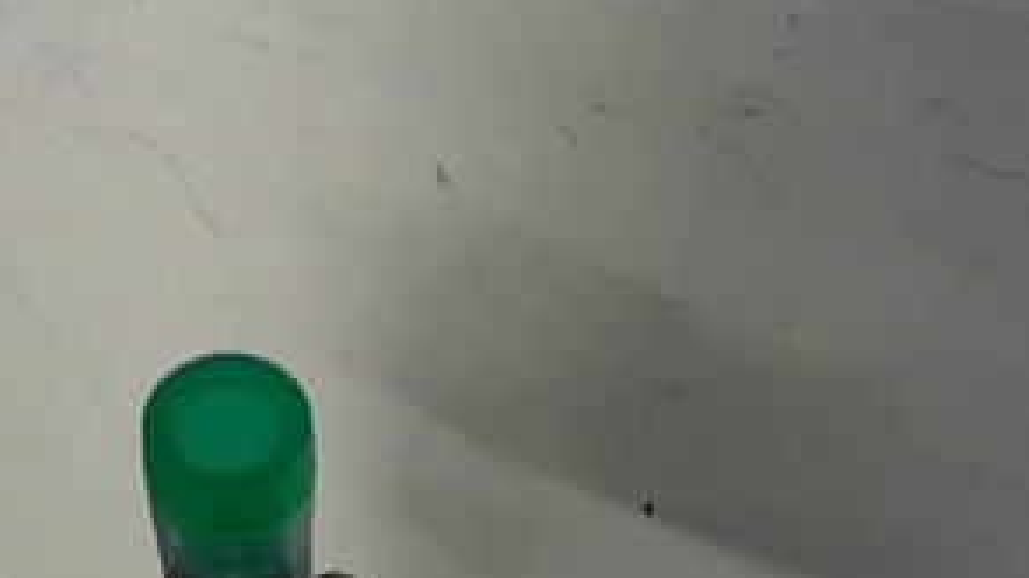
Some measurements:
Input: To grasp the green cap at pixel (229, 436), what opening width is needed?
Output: Roughly 1.1 centimetres.
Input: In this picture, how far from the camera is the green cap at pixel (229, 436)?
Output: Roughly 8.6 centimetres.
